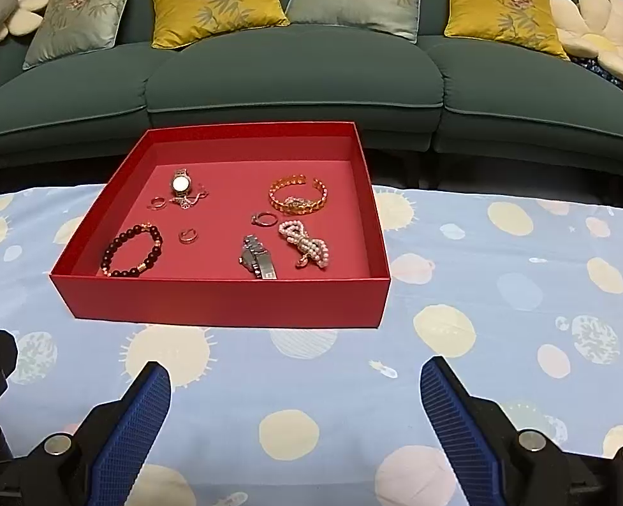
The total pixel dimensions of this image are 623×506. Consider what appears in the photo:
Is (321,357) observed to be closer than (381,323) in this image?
Yes

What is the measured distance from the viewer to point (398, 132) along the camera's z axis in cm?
90.7

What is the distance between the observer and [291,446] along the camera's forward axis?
0.682 ft

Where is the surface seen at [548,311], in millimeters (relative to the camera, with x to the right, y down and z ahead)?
(196, 48, 279)

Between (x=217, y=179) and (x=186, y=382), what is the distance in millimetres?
246

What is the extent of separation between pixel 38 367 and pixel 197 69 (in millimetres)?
806

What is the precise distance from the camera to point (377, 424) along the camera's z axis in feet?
0.716

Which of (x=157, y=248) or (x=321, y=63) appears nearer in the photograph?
(x=157, y=248)

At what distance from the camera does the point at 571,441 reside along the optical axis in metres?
0.195

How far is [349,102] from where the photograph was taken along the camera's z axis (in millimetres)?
821

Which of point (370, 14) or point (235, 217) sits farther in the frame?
point (370, 14)

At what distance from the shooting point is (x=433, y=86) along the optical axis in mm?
816

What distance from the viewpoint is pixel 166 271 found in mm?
313

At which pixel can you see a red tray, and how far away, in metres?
[222, 299], 0.250 metres

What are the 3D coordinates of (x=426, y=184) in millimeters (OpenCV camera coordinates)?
(330, -195, 1074)

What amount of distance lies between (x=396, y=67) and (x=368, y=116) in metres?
0.140

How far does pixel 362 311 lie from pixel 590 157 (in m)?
1.012

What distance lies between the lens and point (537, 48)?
96.0cm
